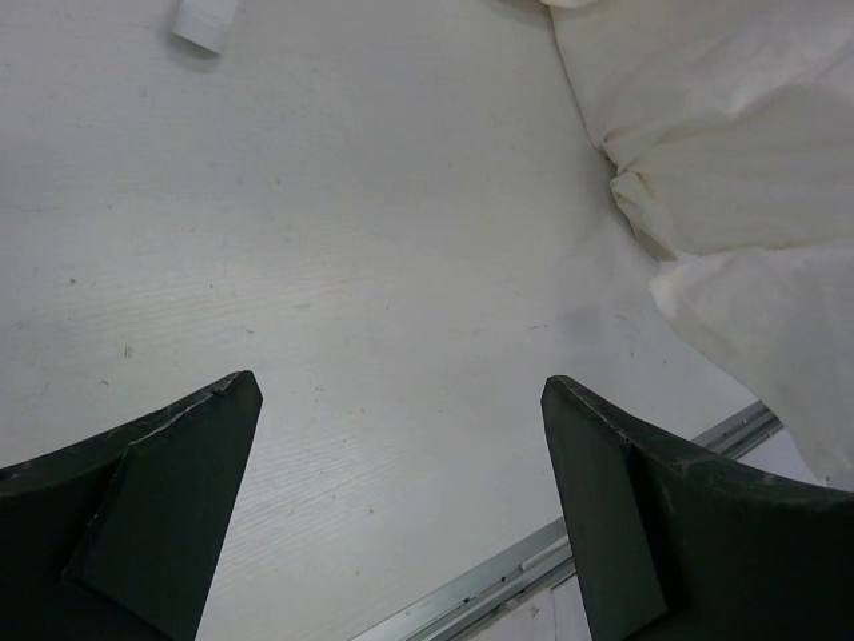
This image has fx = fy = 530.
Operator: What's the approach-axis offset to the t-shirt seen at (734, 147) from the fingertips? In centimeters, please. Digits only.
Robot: 28.8
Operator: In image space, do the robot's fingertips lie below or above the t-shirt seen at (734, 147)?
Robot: Below
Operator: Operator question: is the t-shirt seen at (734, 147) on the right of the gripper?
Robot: Yes
